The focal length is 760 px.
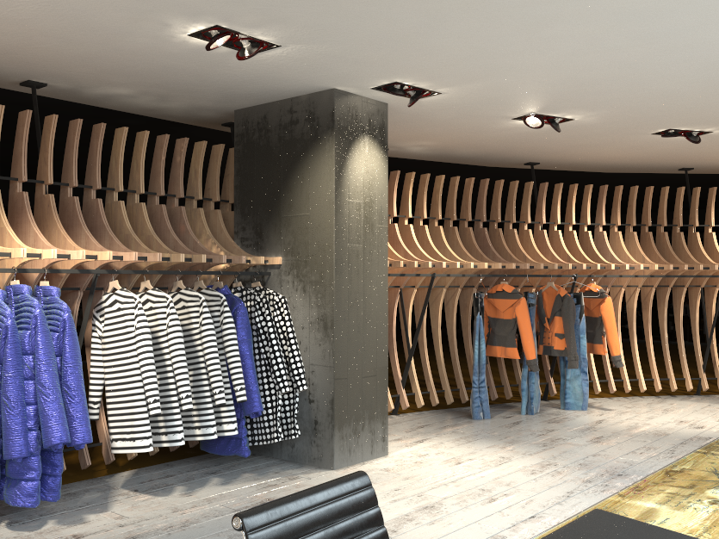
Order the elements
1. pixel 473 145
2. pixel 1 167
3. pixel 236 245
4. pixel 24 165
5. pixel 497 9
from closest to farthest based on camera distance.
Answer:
1. pixel 497 9
2. pixel 24 165
3. pixel 236 245
4. pixel 473 145
5. pixel 1 167

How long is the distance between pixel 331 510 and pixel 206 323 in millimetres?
3350

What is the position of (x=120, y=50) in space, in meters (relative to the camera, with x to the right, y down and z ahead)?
(-1.46, -1.34, 4.67)

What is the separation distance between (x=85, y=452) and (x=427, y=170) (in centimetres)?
657

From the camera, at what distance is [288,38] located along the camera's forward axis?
4.43 metres

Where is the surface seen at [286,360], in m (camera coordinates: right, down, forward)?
(-0.53, 0.66, 5.58)

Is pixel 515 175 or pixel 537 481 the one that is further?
pixel 515 175

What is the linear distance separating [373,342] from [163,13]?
9.50ft

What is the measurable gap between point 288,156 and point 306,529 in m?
4.39

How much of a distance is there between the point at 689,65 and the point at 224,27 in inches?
118

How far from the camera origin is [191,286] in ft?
19.7

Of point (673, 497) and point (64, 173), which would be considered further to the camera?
point (64, 173)

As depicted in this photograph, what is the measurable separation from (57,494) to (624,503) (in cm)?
339

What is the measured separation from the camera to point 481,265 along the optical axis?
7594 millimetres

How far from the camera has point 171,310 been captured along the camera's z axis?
16.0 feet

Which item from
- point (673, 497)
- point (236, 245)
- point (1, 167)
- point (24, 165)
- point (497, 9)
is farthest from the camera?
point (1, 167)

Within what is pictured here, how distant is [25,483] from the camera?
13.6ft

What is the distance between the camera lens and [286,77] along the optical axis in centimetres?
529

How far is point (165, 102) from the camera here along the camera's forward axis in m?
6.00

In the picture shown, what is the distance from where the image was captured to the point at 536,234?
29.3ft

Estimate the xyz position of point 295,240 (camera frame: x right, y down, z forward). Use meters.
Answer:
(-0.48, -0.22, 5.80)

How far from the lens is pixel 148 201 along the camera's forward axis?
6.06m

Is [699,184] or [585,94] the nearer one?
[585,94]
